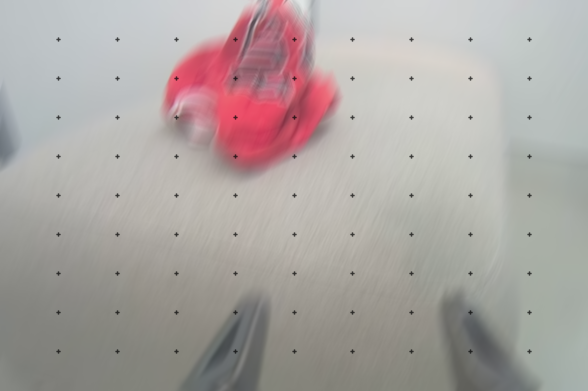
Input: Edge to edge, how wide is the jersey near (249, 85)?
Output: 0.138 m
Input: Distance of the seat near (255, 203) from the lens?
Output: 0.346 m
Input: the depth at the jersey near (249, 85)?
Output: 0.386 m
